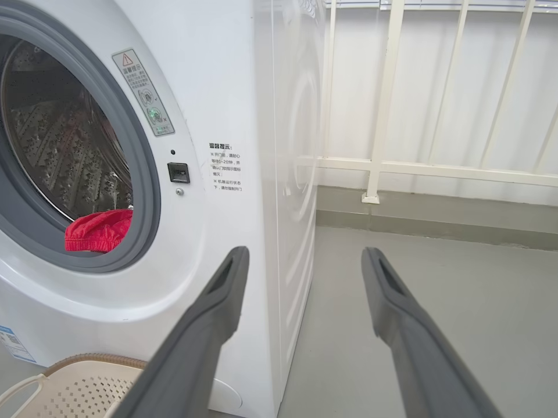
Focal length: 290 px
closer to viewer the white railing near column 383, row 104 vs the spot at column 238, row 187:
The spot at column 238, row 187.
extra depth of the spot at column 478, row 201 over the spot at column 544, row 241:
253 millimetres.
the spot at column 208, row 327 distance to camera:
72 millimetres.
shallower of the spot at column 185, row 123 and the spot at column 415, row 27:
The spot at column 185, row 123.
the spot at column 433, row 390 depth (from camera):
53 millimetres.
straight-line distance the white railing near column 383, row 104 to the spot at column 415, row 27:
302 millimetres.
Euclidean distance the spot at column 185, row 123 to the spot at column 238, row 187:
84 millimetres.
